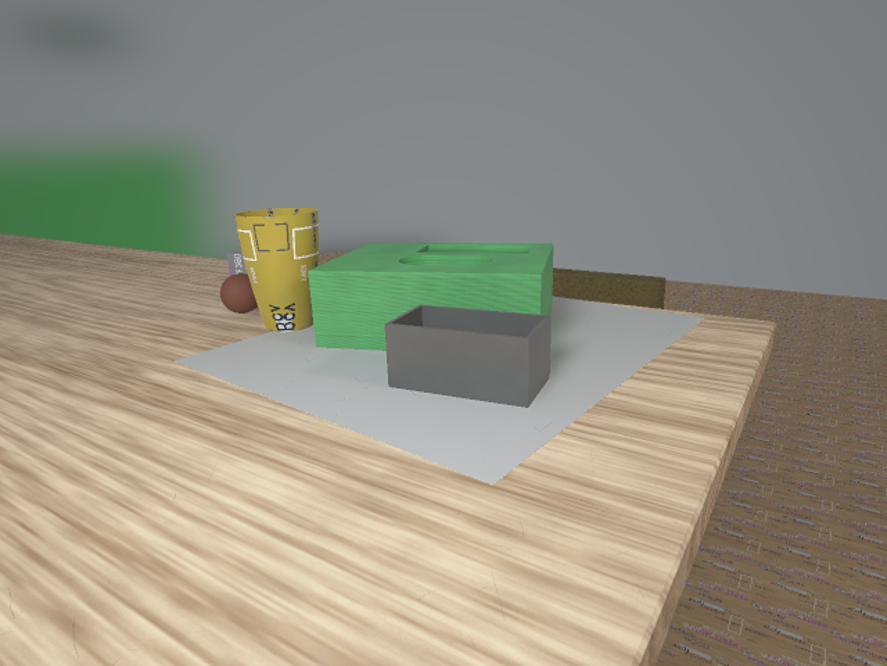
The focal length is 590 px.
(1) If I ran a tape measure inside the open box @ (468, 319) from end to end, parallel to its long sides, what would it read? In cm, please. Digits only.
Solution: 10.1
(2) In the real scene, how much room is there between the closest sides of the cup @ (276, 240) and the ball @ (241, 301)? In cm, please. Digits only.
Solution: 3.5
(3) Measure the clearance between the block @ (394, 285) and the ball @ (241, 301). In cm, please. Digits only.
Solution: 11.5
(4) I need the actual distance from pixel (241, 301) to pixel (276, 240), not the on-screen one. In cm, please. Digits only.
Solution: 12.4
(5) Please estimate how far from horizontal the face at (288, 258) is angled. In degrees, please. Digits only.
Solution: 84
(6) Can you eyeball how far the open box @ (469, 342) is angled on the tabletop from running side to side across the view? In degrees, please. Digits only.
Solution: 24
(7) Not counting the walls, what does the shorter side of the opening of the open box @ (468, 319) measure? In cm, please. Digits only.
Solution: 5.1
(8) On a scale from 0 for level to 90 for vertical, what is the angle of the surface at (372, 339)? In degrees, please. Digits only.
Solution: 90
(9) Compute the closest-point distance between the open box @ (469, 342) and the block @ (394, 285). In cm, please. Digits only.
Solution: 2.1
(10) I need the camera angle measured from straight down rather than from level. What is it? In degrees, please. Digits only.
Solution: 72
